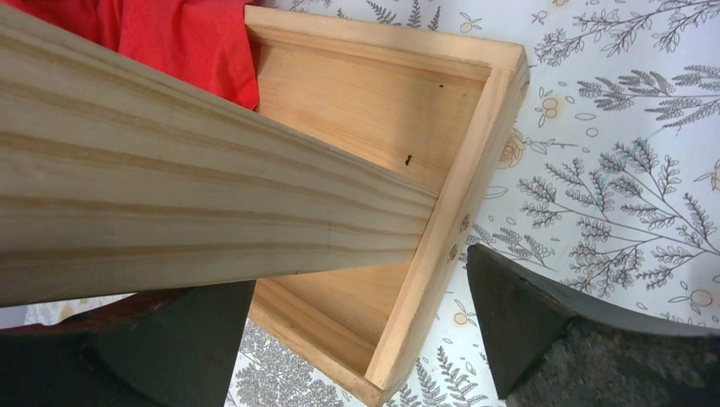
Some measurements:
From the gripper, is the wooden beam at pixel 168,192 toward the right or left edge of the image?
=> Left
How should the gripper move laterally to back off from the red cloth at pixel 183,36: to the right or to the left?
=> Right
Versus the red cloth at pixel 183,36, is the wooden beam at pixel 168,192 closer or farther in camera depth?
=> Closer
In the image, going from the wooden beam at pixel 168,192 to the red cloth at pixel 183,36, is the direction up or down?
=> Up
